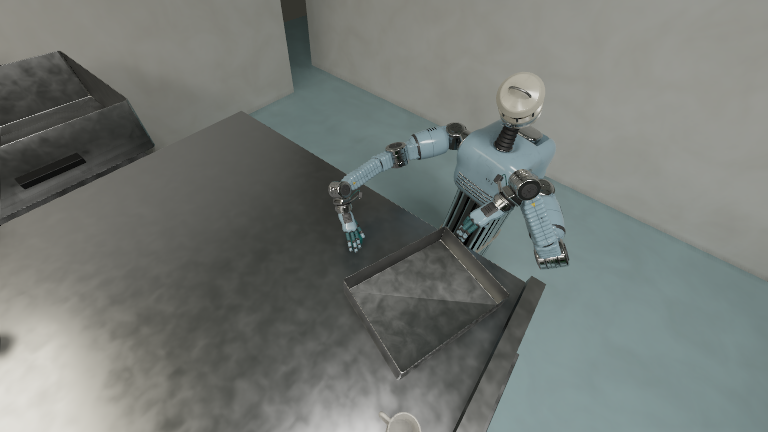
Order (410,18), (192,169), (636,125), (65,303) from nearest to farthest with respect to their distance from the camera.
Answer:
(65,303) → (192,169) → (636,125) → (410,18)

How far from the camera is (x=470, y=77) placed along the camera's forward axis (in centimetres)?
301.5

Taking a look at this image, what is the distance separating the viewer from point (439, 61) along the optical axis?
3.108 metres

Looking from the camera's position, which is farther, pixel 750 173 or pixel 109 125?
pixel 750 173

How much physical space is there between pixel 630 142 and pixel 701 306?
1.355 m

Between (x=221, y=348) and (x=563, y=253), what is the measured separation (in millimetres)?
1132

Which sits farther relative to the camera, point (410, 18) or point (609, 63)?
point (410, 18)

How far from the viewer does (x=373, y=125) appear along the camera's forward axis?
3.463m

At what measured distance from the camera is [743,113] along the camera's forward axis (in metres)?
2.055

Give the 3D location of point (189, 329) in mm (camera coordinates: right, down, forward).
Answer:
(-649, 379, 1034)

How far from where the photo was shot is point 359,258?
1261 mm

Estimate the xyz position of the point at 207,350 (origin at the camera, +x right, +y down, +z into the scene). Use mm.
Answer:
(-569, 433, 998)

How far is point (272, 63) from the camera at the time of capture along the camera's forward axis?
332.0 cm

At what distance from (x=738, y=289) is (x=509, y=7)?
9.509 feet

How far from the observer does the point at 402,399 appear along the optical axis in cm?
95.5

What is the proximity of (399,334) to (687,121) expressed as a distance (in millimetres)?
2682

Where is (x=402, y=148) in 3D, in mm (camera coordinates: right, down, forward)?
(77, -283, 1296)

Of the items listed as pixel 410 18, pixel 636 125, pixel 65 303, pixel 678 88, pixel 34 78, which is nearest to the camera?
pixel 65 303

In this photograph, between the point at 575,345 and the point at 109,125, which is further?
the point at 575,345

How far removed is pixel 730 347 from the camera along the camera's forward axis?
7.063 feet

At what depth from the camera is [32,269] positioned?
3.673 ft

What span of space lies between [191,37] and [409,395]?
3093 mm

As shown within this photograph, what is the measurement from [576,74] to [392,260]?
2.367 m
